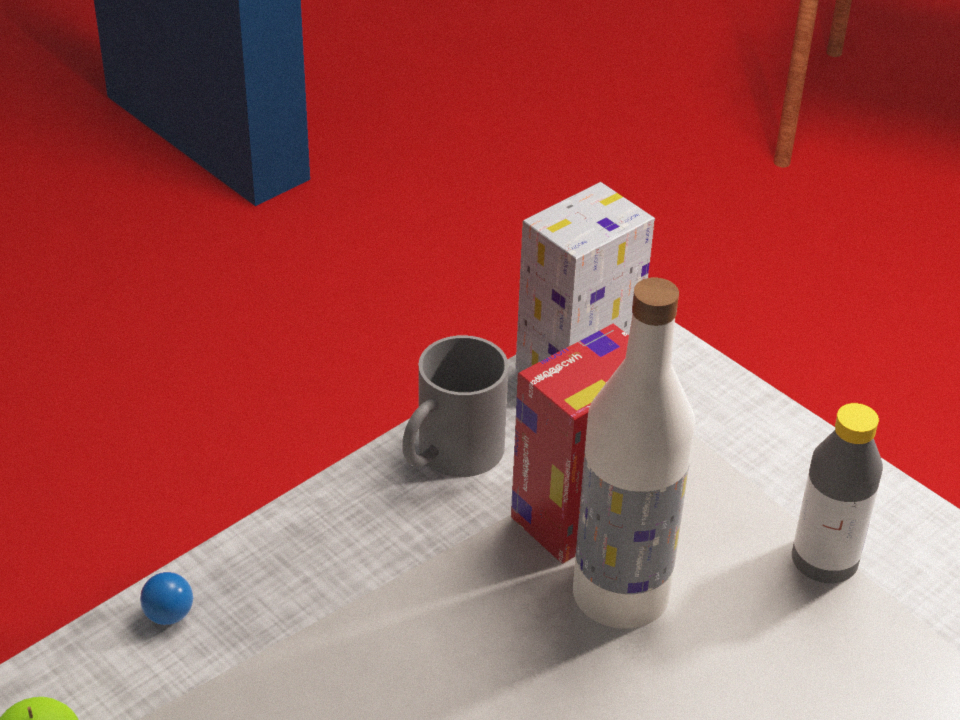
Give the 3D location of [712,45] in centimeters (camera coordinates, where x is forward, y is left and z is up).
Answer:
(311.1, -42.5, 57.6)

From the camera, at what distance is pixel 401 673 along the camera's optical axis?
1.262 m

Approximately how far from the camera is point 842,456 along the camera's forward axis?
126.2 cm

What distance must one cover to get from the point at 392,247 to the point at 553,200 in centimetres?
28.6

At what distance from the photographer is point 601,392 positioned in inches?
47.08

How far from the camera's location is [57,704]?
3.844ft

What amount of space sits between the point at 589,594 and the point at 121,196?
5.366 feet

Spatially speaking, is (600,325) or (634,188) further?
(634,188)

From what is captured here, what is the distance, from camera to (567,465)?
1276 mm

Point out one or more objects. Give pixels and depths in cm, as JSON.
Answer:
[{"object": "bottle", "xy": [839, 498], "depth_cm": 127.6}, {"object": "box", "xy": [579, 271], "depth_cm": 139.0}]

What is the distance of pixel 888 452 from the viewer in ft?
7.615

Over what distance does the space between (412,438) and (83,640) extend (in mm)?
298

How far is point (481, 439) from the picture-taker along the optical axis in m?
1.396

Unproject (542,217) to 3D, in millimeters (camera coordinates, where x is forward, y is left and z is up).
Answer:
(1418, -52, 119)

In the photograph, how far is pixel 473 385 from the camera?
144.5 cm

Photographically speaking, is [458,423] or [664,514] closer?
[664,514]

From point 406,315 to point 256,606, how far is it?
123.4cm
